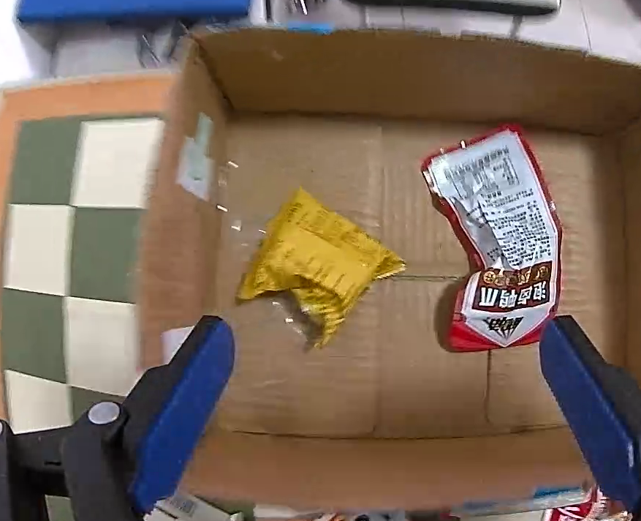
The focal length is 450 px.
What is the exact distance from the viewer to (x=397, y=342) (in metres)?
0.30

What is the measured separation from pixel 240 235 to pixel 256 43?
133 mm

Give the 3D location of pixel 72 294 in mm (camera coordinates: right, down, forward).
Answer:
(-202, 34, 325)

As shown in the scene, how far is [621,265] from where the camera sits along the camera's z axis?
294mm

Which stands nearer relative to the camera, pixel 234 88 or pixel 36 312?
pixel 234 88

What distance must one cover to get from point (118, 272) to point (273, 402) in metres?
0.15

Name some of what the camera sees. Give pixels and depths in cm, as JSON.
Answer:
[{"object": "cardboard box", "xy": [382, 461], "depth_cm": 25.6}, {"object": "yellow packet", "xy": [320, 267], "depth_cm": 27.4}, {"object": "red-and-white packet", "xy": [503, 234], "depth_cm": 27.8}]

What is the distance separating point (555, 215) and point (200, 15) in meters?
0.59

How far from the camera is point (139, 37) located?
2.117 feet

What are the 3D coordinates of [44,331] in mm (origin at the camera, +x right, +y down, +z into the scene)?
(-233, 67, 325)

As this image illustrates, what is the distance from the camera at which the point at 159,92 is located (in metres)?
0.34

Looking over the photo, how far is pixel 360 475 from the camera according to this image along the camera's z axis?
235mm

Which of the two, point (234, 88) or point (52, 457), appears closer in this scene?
point (52, 457)

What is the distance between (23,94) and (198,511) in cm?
39.3

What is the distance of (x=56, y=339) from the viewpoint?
323 millimetres

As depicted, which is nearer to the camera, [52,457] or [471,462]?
[52,457]

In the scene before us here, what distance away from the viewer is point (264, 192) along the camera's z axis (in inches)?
12.35

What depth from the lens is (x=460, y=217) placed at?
297 mm
